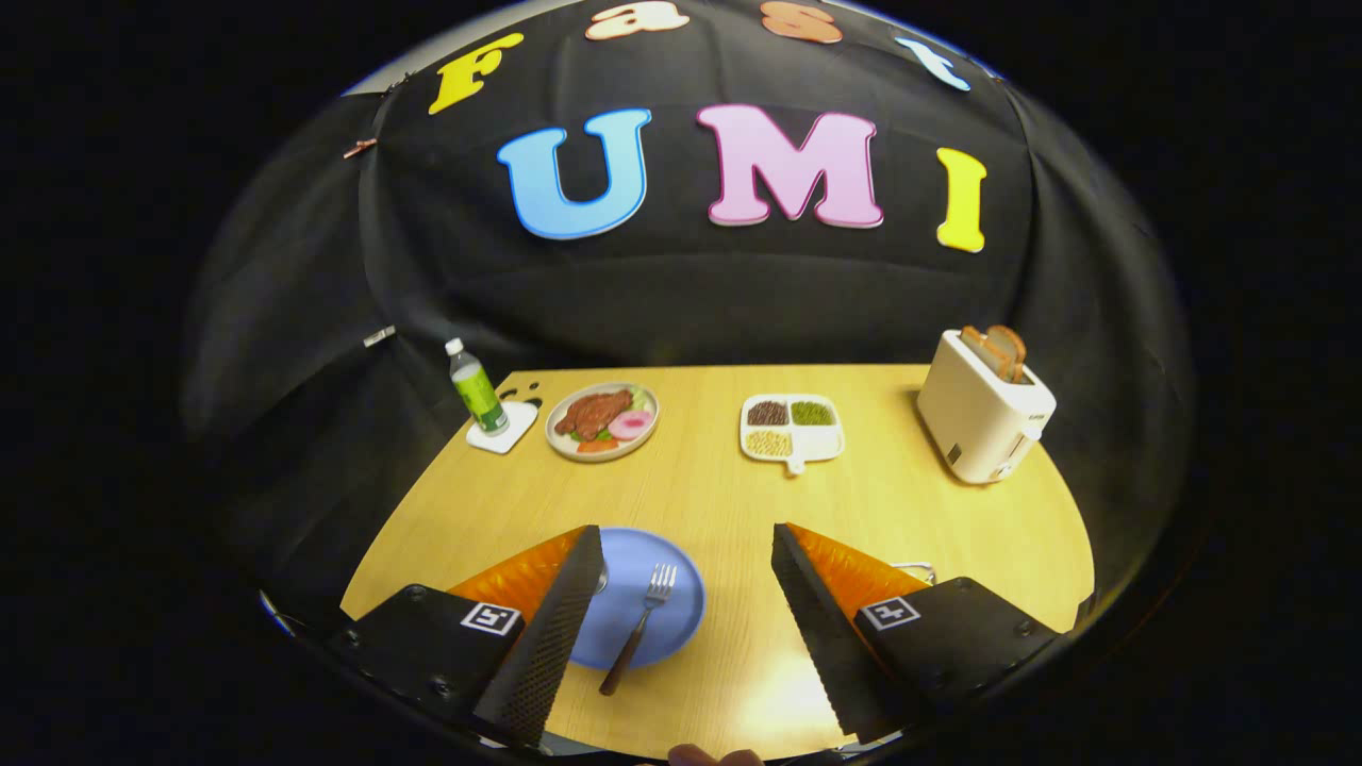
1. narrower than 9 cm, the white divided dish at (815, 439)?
No
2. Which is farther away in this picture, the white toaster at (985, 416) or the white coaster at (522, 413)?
white coaster
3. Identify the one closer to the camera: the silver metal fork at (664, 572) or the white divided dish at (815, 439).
silver metal fork
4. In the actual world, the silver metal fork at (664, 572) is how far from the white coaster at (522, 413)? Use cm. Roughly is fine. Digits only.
48
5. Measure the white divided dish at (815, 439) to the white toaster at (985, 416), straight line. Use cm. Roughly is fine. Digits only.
26
